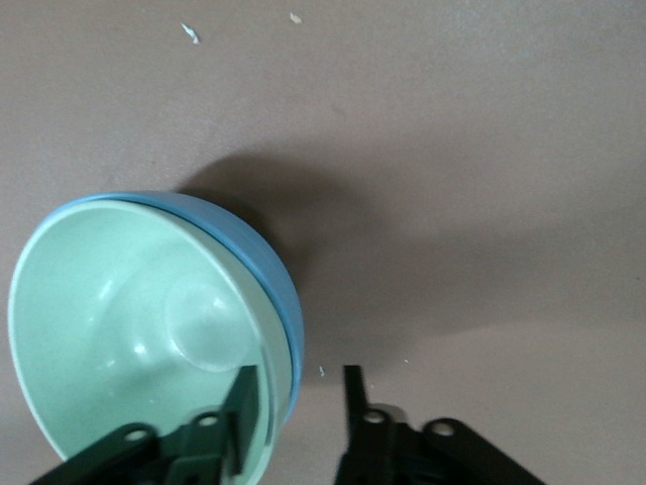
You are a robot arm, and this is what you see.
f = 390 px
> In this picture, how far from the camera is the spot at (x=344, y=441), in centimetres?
23.4 cm, roughly.
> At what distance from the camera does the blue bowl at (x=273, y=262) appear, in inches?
Roughly 6.4 in from the viewpoint.
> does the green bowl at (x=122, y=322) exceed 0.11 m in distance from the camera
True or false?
true
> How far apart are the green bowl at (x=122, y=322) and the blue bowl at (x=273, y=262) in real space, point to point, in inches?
Around 3.6 in.
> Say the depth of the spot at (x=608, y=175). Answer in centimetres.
The camera is 15.2 cm from the spot at (x=608, y=175).
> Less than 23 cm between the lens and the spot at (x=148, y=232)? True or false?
true
